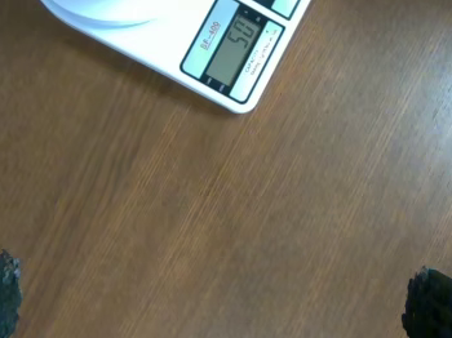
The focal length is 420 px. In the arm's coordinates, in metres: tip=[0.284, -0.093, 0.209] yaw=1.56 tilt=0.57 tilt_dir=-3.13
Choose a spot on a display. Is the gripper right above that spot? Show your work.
Display: at (243, 31)
Spot straight below the gripper: (223, 219)
Gap right in the picture ≈ 0.015 m
Gap up in the picture ≈ 0.138 m
Picture right, in the arm's axes = (cos(yaw), sin(yaw)) = (cos(1.56), sin(1.56)) = (0.011, 1.000)
Picture up, in the arm's axes = (-sin(yaw), cos(yaw)) = (-1.000, 0.011)
Move = gap right * picture right + gap up * picture up = 0.015 * (0.011, 1.000) + 0.138 * (-1.000, 0.011) = (-0.138, 0.017) m
Target = tip + move = (0.284, -0.093) + (-0.138, 0.017) = (0.146, -0.076) m
Distance to move = sqrt((-0.138)^2 + 0.017^2) = 0.139 m
Lined up (within 0.02 m)? 0.139 >= 0.02, so no
